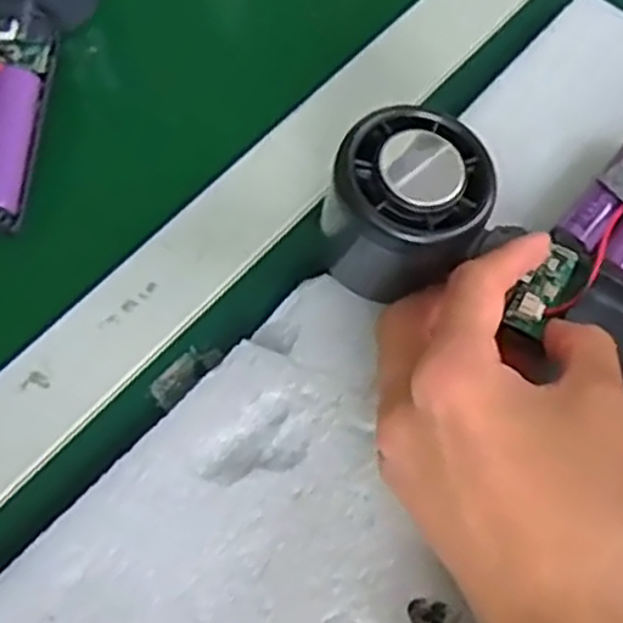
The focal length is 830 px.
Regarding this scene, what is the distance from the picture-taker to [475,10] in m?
0.405

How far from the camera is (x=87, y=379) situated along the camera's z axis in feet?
1.071

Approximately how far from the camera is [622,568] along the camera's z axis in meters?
0.217

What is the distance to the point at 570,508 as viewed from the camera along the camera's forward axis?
0.734 feet

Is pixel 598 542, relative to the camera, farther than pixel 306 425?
No

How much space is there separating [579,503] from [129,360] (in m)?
0.182

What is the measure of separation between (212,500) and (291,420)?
39 millimetres

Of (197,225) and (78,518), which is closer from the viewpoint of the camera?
(78,518)

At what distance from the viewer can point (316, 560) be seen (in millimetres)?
282

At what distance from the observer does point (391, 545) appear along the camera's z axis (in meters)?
0.283

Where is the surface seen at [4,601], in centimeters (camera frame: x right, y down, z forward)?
(-9.9, 9.4, 28.2)

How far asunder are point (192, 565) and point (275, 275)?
0.116 meters

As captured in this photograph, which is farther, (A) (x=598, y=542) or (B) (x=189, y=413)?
(B) (x=189, y=413)

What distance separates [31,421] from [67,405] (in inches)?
0.54

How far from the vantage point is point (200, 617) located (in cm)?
27.4

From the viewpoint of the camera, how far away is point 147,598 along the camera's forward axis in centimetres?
27.6

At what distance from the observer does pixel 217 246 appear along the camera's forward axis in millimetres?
350

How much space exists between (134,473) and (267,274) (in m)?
0.094

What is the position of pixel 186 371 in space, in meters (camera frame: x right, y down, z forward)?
(-0.047, 0.023, 0.325)

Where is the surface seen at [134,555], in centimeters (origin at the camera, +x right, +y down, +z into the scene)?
(-5.8, 8.1, 28.3)

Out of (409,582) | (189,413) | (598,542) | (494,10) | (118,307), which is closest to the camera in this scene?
(598,542)

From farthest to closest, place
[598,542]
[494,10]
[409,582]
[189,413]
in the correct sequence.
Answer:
[494,10] → [189,413] → [409,582] → [598,542]

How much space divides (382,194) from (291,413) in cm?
8.7
